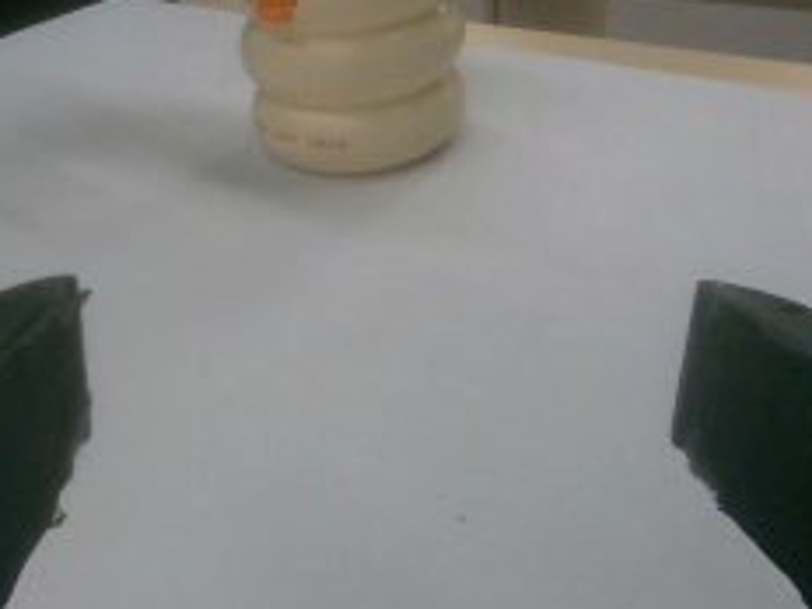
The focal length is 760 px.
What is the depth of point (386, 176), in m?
0.341
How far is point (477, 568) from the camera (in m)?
0.179
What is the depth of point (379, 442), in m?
0.214
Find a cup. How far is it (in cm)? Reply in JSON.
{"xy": [355, 26], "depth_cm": 30.4}
